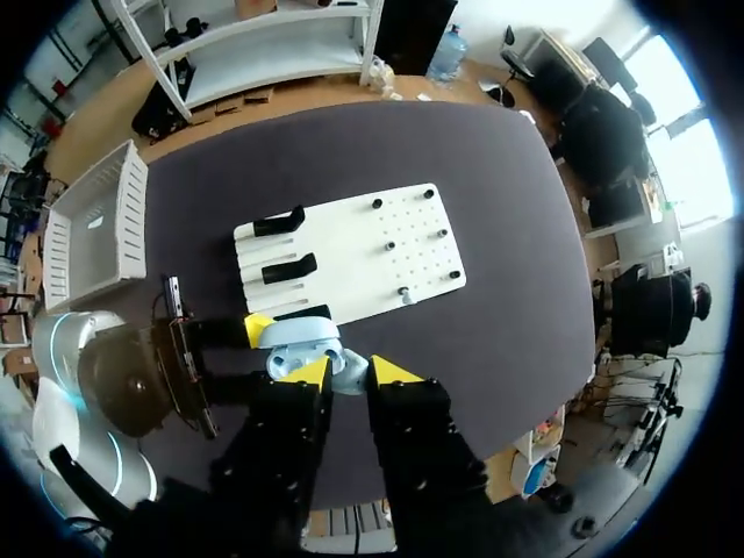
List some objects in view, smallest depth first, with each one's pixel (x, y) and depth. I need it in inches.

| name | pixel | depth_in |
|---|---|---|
| white pegboard | [367, 248] | 12.6 |
| cardboard box | [208, 113] | 41.6 |
| cardboard box | [233, 104] | 42.4 |
| cardboard box | [263, 94] | 43.3 |

